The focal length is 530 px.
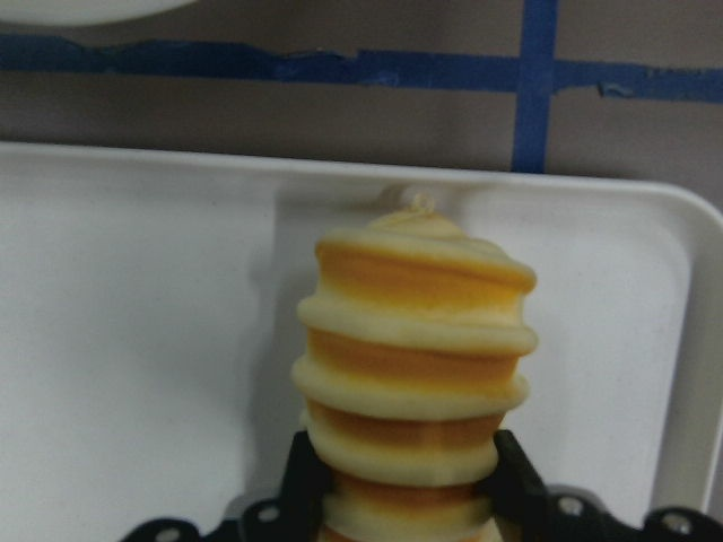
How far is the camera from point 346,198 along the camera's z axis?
0.519 feet

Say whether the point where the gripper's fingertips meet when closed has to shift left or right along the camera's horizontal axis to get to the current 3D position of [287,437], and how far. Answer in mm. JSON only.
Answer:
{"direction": "left", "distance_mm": 37}

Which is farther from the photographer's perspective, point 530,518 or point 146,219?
point 146,219

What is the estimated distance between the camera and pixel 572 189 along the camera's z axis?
0.150 m

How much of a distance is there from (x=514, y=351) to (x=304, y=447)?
0.063 metres

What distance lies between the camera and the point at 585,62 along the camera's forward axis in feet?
0.503

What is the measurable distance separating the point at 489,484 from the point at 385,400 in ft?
0.130

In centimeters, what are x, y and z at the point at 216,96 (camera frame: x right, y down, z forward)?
(-4.3, -5.1, 15.4)

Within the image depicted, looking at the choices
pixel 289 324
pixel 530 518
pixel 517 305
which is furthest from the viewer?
pixel 289 324

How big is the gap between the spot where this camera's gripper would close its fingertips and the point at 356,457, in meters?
0.038

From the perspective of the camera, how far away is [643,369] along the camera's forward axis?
0.169 m

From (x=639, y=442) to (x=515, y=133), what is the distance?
109 millimetres

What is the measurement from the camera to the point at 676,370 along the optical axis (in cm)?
16.9

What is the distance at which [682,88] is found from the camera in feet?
0.508

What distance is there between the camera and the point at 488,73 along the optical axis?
0.154 m

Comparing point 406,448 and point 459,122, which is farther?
point 459,122

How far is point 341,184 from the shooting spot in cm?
15.6

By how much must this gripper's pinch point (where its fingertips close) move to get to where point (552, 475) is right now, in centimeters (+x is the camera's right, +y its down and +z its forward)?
(5.2, 1.1, 1.6)

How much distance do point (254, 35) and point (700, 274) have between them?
15.2cm

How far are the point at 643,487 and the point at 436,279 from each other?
0.115m

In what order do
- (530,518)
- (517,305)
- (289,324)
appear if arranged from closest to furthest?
(530,518)
(517,305)
(289,324)

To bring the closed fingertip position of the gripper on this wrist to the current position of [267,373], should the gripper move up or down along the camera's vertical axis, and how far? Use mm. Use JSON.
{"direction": "up", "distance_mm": 25}

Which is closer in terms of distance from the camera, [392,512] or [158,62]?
[392,512]

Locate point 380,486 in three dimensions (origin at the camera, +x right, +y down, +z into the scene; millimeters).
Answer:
(4, 53, 128)

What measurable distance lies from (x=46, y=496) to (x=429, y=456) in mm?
135

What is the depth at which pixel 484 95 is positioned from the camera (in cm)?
15.5

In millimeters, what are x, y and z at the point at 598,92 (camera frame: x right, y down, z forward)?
(69, -53, 155)
